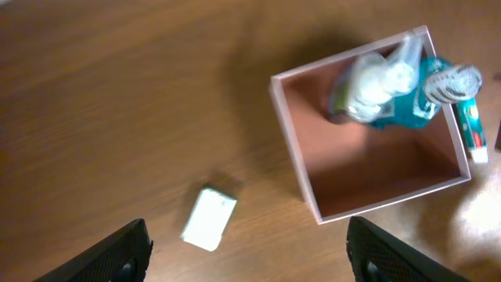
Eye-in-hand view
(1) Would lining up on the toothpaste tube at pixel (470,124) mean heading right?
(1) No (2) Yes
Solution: 2
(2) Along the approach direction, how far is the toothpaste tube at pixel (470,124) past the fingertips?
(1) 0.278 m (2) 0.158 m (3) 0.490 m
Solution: 1
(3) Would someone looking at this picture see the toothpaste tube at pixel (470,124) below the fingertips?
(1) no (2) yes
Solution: 1
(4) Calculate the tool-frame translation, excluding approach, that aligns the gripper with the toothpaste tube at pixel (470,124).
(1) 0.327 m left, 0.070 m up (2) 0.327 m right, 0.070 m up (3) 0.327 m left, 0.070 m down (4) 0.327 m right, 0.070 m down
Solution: 4
